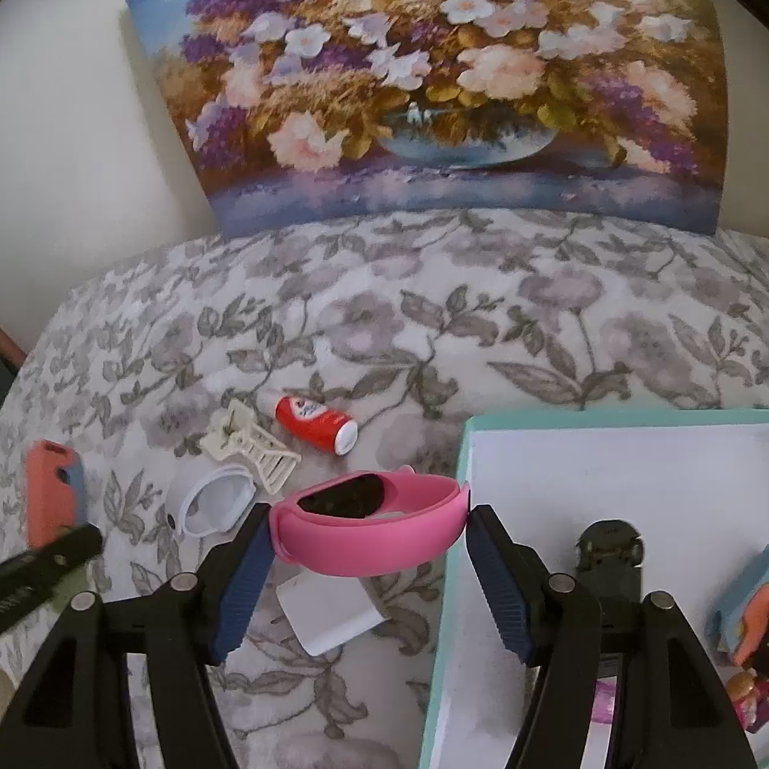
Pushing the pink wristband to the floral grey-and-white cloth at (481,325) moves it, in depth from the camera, farther
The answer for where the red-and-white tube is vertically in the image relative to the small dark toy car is up.
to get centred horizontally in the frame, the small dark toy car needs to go left.
